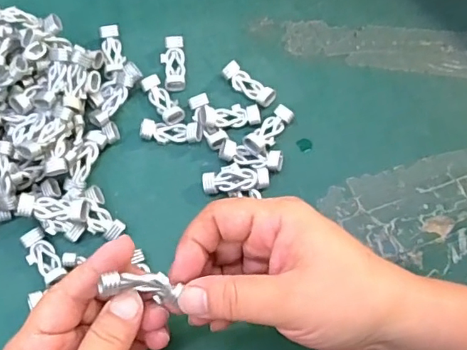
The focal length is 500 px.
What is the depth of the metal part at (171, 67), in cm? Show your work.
Edge pixels: (172, 35), (174, 92)
Real size ≈ 4.4 cm
Size in pixels = √((174 - 172)² + (92 - 35)²) = 57 px
Distance from the camera = focal length × real size / size in pixels = 500 × 4.4 / 57 = 38.6 cm
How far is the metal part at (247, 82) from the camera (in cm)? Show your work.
Edge pixels: (224, 67), (272, 103)
Real size ≈ 4.6 cm
Size in pixels = √((272 - 224)² + (103 - 67)²) = 60 px
Distance from the camera = focal length × real size / size in pixels = 500 × 4.6 / 60 = 38.3 cm
